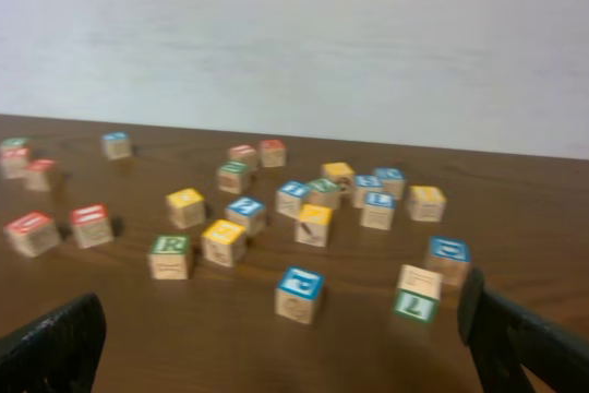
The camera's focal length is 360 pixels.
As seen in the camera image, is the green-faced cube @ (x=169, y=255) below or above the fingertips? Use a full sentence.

The green-faced cube @ (x=169, y=255) appears above the fingertips in the camera image.

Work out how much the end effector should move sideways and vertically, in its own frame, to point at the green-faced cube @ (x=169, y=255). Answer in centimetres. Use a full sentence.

Move the gripper 9.8 cm to the left and 10.8 cm down.

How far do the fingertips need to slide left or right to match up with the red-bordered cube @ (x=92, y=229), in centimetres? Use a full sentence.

To be in line with the red-bordered cube @ (x=92, y=229), the fingertips should slide 19.0 cm to the left.

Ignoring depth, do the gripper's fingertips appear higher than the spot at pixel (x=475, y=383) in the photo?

Yes.

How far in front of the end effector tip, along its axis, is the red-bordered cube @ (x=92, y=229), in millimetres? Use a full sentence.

Looking down the gripper's axis, the fingertips are behind the red-bordered cube @ (x=92, y=229) by 235 mm.

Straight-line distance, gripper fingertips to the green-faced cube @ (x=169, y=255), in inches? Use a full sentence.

The distance separating the green-faced cube @ (x=169, y=255) from the fingertips is 9.5 in.

